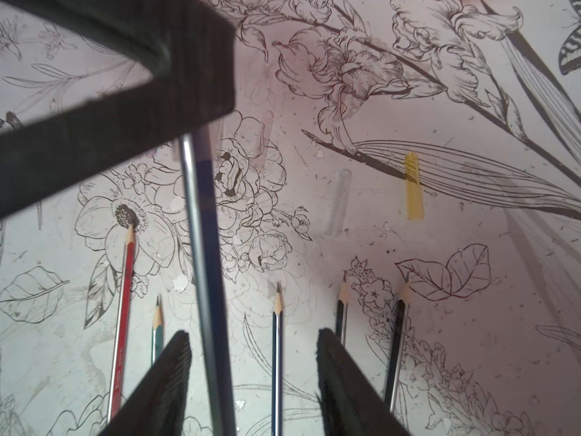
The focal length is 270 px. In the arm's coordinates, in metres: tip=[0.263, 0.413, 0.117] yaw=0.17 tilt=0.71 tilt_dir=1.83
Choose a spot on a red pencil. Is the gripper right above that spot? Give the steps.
Red pencil: at (117, 372)
Where the gripper would land: (263, 305)
Offset right in the picture ≈ -0.105 m
Offset up in the picture ≈ -0.044 m
Picture right, in the arm's axes = (cos(yaw), sin(yaw)) = (cos(0.17), sin(0.17)) = (0.986, 0.169)
Picture up, in the arm's axes = (-sin(yaw), cos(yaw)) = (-0.169, 0.986)
Move = offset right × picture right + offset up × picture up = -0.105 × (0.986, 0.169) + (-0.044) × (-0.169, 0.986) = (-0.096, -0.061) m
Goal = tip + move = (0.263, 0.413) + (-0.096, -0.061) = (0.167, 0.352) m
Length of the move = √((-0.096)² + (-0.061)²) = 0.114 m
Lined up (within 0.02 m)? 0.114 ≥ 0.02, so no
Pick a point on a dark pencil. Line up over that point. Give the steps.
Dark pencil: at (341, 311)
Where the gripper would land: (263, 305)
Offset right in the picture ≈ 0.056 m
Offset up in the picture ≈ -0.001 m
Picture right, in the arm's axes = (cos(yaw), sin(yaw)) = (cos(0.17), sin(0.17)) = (0.986, 0.169)
Picture up, in the arm's axes = (-sin(yaw), cos(yaw)) = (-0.169, 0.986)
Move = offset right × picture right + offset up × picture up = 0.056 × (0.986, 0.169) + (-0.001) × (-0.169, 0.986) = (0.055, 0.008) m
Goal = tip + move = (0.263, 0.413) + (0.055, 0.008) = (0.318, 0.421) m
Length of the move = √(0.055² + 0.008²) = 0.056 m
Already lined up (within 0.02 m)? 0.056 ≥ 0.02, so no
